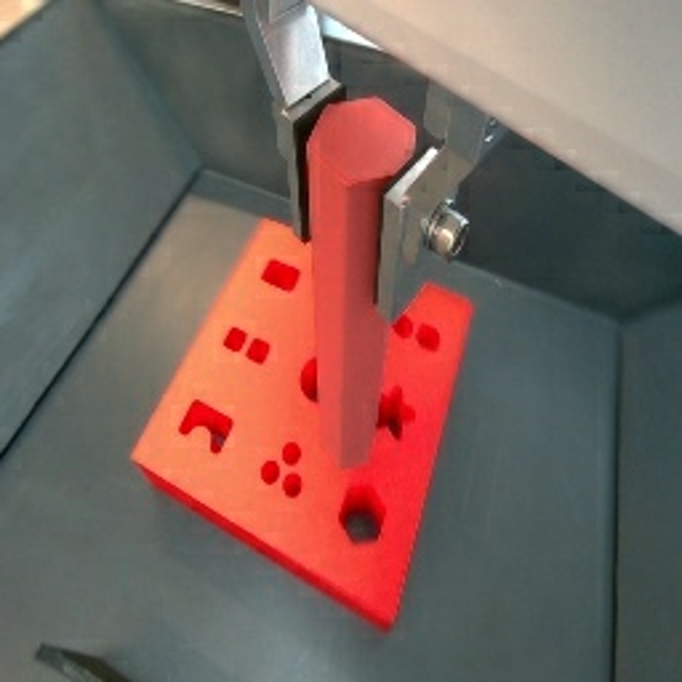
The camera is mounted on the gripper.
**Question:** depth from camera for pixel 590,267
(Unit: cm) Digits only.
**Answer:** 42.4

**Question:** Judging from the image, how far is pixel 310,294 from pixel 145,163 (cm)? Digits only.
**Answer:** 27.2

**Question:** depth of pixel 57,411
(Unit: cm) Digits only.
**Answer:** 41.3

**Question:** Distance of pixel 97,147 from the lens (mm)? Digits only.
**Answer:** 481

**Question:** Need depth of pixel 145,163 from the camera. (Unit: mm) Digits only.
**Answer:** 515

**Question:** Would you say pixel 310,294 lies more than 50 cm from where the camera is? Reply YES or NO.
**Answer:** NO

